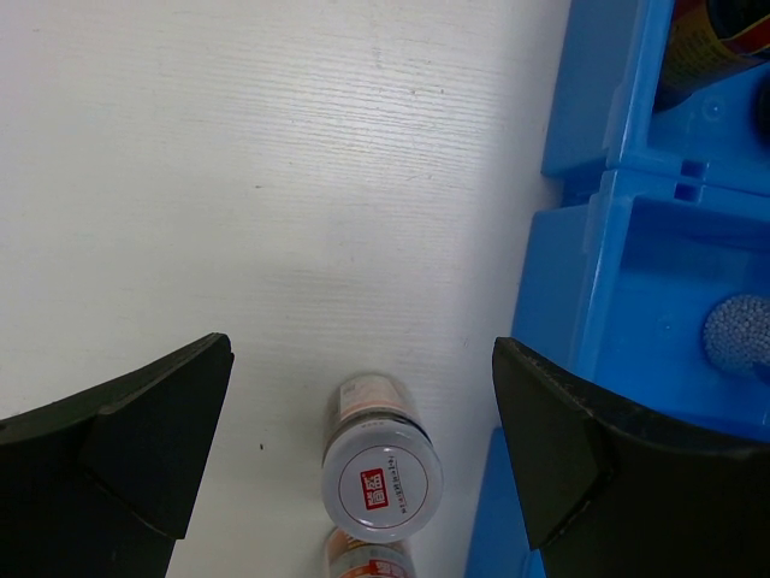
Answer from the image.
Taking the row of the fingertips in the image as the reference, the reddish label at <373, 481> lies below it.
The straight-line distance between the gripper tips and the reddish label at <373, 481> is 11.0 centimeters.
